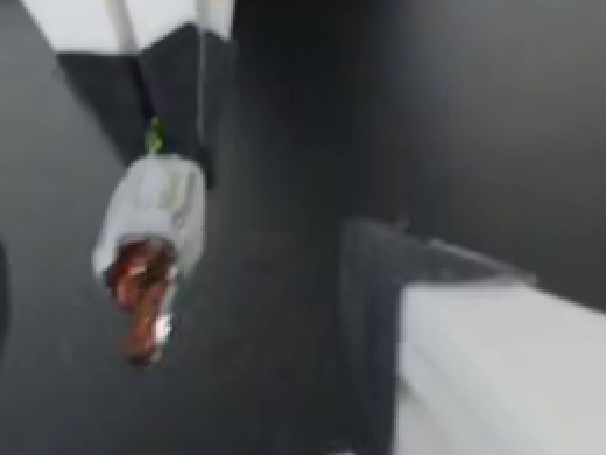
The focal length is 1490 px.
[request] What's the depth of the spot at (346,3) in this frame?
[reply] About 22.5 in
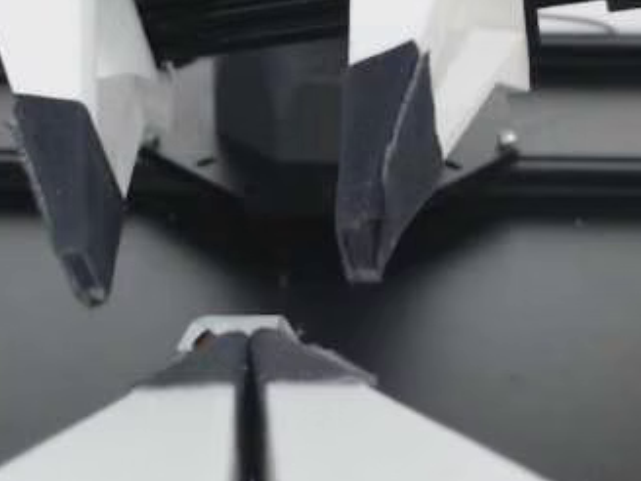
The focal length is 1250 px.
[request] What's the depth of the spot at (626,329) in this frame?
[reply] About 21.6 in
